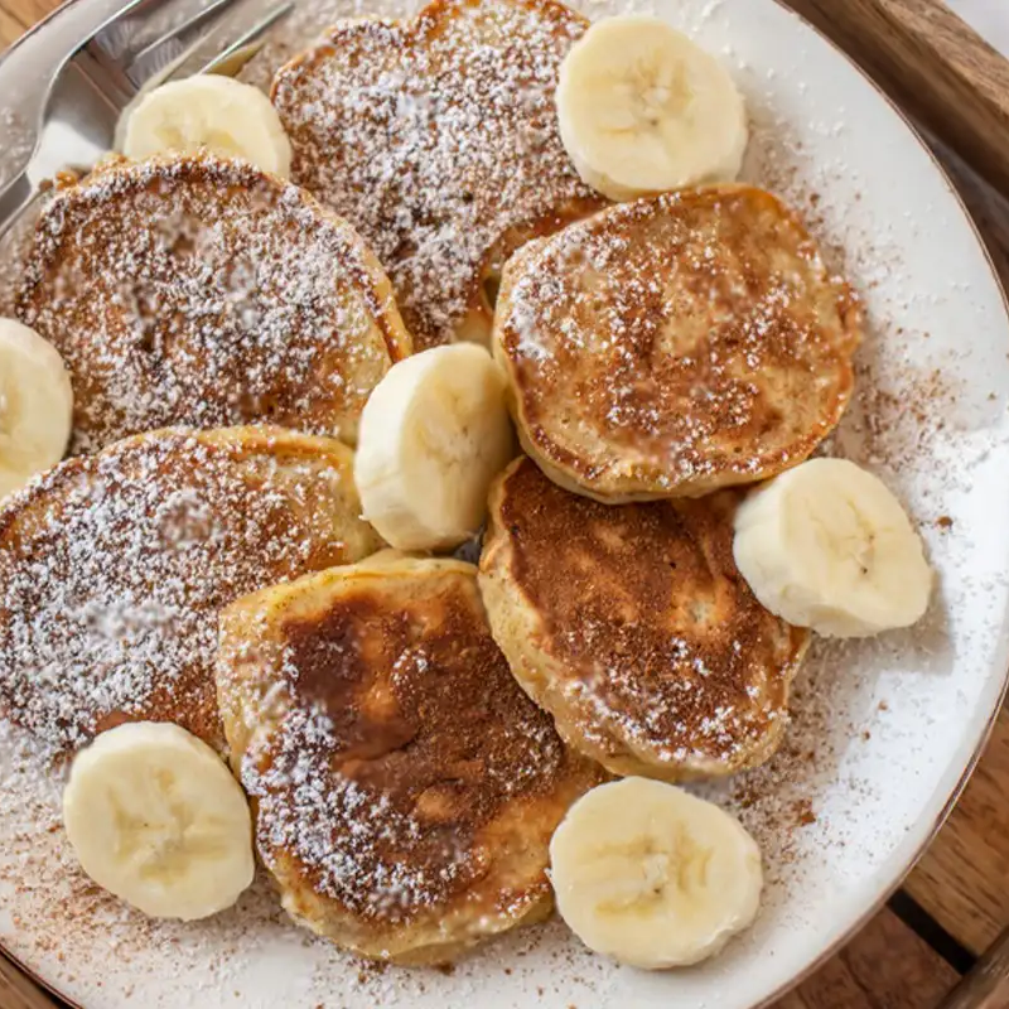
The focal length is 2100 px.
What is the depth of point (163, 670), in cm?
36.9
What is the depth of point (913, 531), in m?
0.375
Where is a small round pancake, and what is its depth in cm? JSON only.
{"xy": [146, 571], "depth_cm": 36.8}
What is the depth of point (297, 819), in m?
0.361
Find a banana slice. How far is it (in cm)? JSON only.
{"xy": [653, 873], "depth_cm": 35.8}
